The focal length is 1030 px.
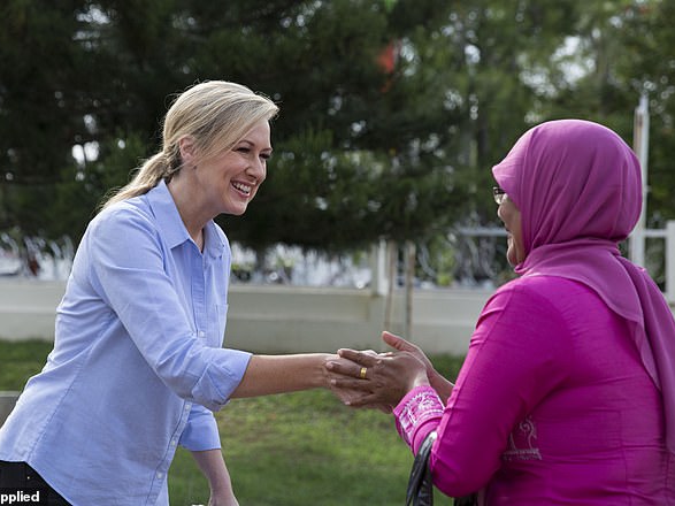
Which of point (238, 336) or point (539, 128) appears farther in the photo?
point (238, 336)

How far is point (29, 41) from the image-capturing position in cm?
911

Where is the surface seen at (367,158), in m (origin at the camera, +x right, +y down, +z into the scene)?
(0.31, -0.99, 10.77)

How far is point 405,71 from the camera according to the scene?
10593 millimetres

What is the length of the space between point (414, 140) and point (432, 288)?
1633mm

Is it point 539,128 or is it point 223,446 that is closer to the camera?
point 539,128

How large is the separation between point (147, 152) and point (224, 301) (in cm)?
636

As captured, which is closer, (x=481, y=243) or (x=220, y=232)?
(x=220, y=232)

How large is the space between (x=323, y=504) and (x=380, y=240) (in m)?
4.24

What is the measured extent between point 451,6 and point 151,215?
9.04 m

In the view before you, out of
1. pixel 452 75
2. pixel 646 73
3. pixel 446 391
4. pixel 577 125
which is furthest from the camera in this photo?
pixel 646 73

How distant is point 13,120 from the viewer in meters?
9.71

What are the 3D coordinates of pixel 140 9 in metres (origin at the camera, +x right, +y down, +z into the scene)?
(-1.70, -2.10, 8.90)

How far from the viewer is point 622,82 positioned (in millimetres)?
19678

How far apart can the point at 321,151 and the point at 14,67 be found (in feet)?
10.0

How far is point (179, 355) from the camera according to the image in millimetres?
2303

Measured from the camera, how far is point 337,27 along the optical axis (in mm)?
9063

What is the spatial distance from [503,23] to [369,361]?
17.1m

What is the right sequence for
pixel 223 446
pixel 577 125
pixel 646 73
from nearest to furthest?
pixel 577 125 → pixel 223 446 → pixel 646 73

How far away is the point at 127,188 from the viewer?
2717 mm

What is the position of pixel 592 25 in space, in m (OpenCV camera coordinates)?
(5.17, -4.60, 20.89)

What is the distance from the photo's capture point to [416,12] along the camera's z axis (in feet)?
34.9

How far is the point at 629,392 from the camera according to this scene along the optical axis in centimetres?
200
